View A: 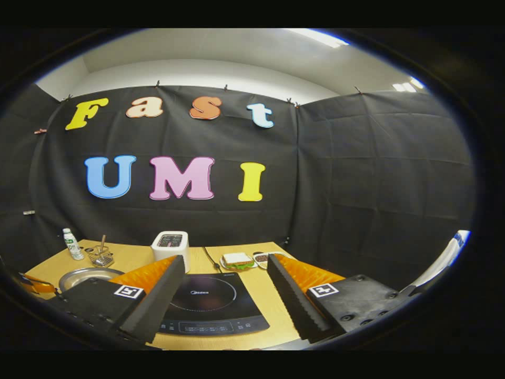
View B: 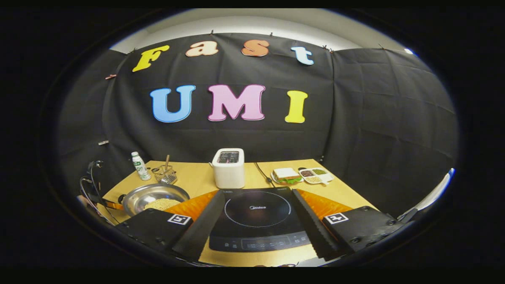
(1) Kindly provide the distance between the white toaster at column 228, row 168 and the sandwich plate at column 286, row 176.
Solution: 0.257m
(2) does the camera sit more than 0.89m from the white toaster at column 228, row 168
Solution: no
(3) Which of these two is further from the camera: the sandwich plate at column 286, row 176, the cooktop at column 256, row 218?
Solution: the sandwich plate
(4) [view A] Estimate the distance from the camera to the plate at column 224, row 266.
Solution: 0.576m
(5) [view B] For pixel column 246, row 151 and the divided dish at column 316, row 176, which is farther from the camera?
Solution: pixel column 246, row 151
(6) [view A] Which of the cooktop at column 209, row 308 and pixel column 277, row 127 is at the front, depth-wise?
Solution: the cooktop at column 209, row 308
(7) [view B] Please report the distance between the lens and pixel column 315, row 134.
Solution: 0.927m
